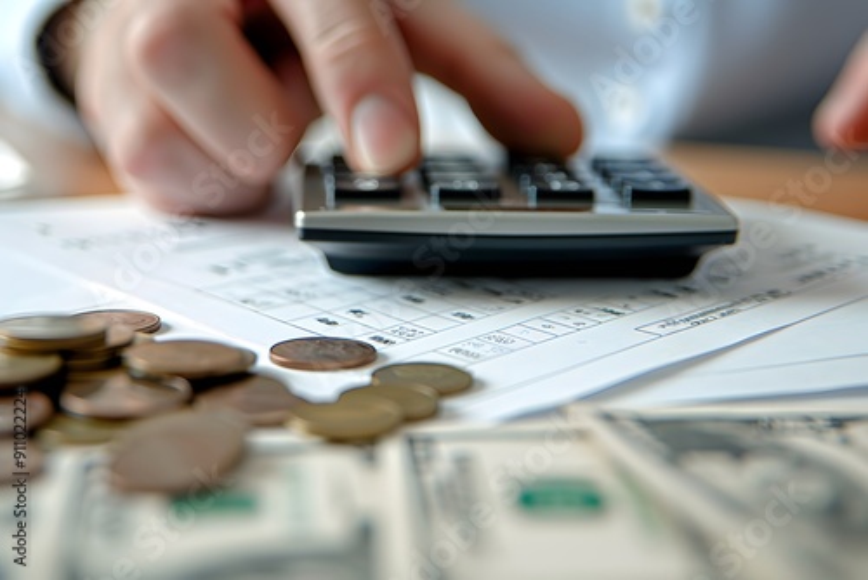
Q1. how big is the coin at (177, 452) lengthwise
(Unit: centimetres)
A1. 2.3

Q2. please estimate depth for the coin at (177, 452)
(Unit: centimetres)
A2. 25.0

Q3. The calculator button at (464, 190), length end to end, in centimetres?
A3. 1.6

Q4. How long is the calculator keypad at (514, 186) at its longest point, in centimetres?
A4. 8.7

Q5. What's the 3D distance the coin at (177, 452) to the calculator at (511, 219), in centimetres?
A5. 11.8

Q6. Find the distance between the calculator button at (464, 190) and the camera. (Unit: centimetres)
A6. 35.5

